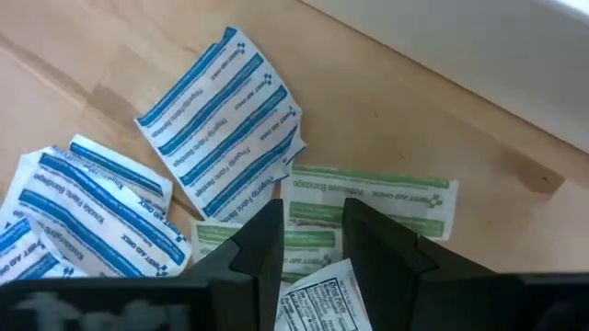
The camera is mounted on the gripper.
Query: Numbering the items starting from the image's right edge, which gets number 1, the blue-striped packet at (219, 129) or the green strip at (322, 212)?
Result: the green strip
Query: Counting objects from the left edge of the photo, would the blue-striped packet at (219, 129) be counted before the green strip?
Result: yes
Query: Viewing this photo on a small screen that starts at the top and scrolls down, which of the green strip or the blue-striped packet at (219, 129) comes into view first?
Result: the blue-striped packet
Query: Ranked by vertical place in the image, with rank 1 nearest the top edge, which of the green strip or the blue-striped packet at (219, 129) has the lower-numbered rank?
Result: the blue-striped packet
